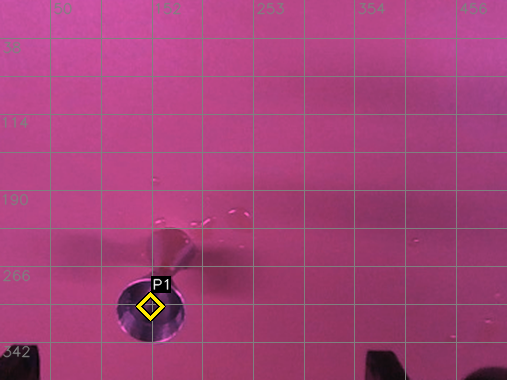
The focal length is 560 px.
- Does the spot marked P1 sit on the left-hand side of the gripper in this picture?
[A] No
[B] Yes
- [B] Yes
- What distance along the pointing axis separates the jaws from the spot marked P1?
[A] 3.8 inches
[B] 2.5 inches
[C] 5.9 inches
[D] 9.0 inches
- [D] 9.0 inches
